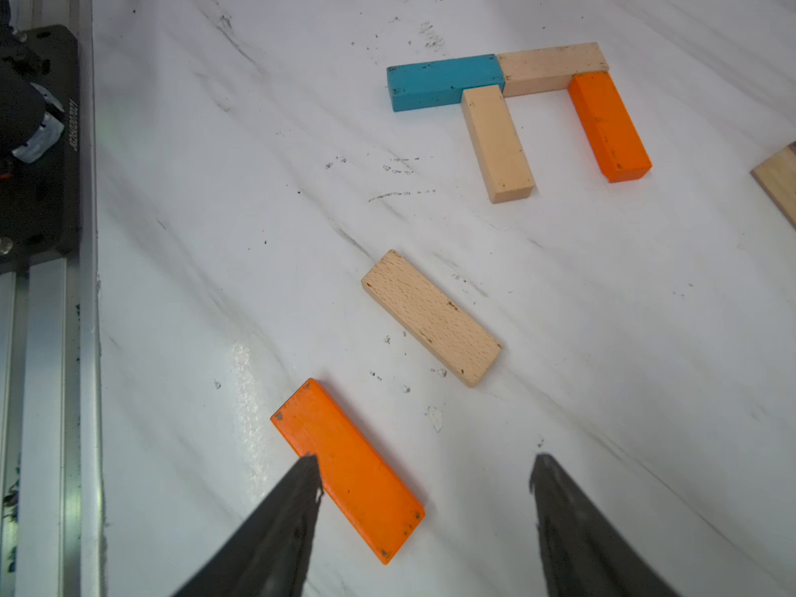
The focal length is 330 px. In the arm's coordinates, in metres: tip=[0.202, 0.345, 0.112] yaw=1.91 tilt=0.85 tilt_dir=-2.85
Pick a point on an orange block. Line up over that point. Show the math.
Orange block: at (376, 501)
Where the gripper would land: (415, 455)
Offset right in the picture ≈ -0.018 m
Offset up in the picture ≈ -0.019 m
Picture right, in the arm's axes = (cos(yaw), sin(yaw)) = (cos(1.91), sin(1.91)) = (-0.333, 0.943)
Picture up, in the arm's axes = (-sin(yaw), cos(yaw)) = (-0.943, -0.333)
Move = offset right · picture right + offset up · picture up = -0.018 · (-0.333, 0.943) + (-0.019) · (-0.943, -0.333) = (0.024, -0.011) m
Goal = tip + move = (0.202, 0.345) + (0.024, -0.011) = (0.226, 0.334) m
Length of the move = √(0.024² + (-0.011)²) = 0.026 m
Lined up before the move (within 0.02 m)? 0.026 ≥ 0.02, so no
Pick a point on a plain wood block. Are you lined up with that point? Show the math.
Plain wood block: at (400, 288)
Where the gripper would land: (415, 455)
Offset right in the picture ≈ -0.012 m
Offset up in the picture ≈ 0.087 m
Picture right, in the arm's axes = (cos(yaw), sin(yaw)) = (cos(1.91), sin(1.91)) = (-0.333, 0.943)
Picture up, in the arm's axes = (-sin(yaw), cos(yaw)) = (-0.943, -0.333)
Move = offset right · picture right + offset up · picture up = -0.012 · (-0.333, 0.943) + 0.087 · (-0.943, -0.333) = (-0.078, -0.040) m
Goal = tip + move = (0.202, 0.345) + (-0.078, -0.040) = (0.124, 0.305) m
Length of the move = √((-0.078)² + (-0.040)²) = 0.088 m
Lined up (within 0.02 m)? 0.088 ≥ 0.02, so no
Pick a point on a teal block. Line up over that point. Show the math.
Teal block: at (423, 84)
Where the gripper would land: (415, 455)
Offset right in the picture ≈ 0.000 m
Offset up in the picture ≈ 0.244 m
Picture right, in the arm's axes = (cos(yaw), sin(yaw)) = (cos(1.91), sin(1.91)) = (-0.333, 0.943)
Picture up, in the arm's axes = (-sin(yaw), cos(yaw)) = (-0.943, -0.333)
Move = offset right · picture right + offset up · picture up = 0.000 · (-0.333, 0.943) + 0.244 · (-0.943, -0.333) = (-0.230, -0.081) m
Goal = tip + move = (0.202, 0.345) + (-0.230, -0.081) = (-0.028, 0.264) m
Length of the move = √((-0.230)² + (-0.081)²) = 0.244 m
Lined up before the move (within 0.02 m)? 0.244 ≥ 0.02, so no
